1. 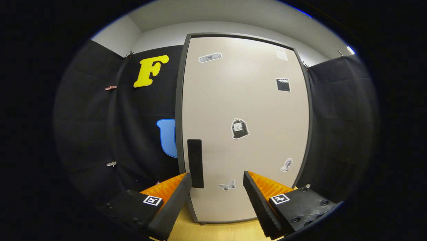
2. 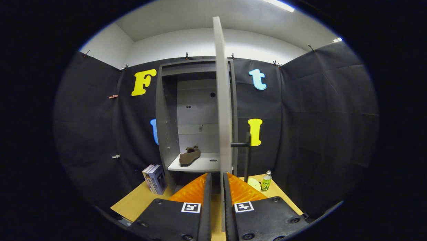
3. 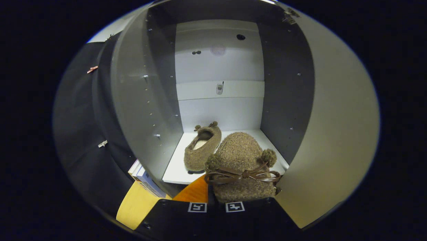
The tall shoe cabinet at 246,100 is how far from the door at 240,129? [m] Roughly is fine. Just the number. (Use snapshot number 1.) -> 0.08
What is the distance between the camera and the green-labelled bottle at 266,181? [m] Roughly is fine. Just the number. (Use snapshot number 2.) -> 0.18
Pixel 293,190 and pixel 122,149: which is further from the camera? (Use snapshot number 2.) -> pixel 122,149
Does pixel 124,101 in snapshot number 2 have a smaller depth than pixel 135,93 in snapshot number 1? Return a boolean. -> True
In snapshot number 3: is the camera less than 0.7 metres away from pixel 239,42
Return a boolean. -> True
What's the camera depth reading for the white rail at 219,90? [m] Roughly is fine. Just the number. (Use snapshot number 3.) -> 0.42
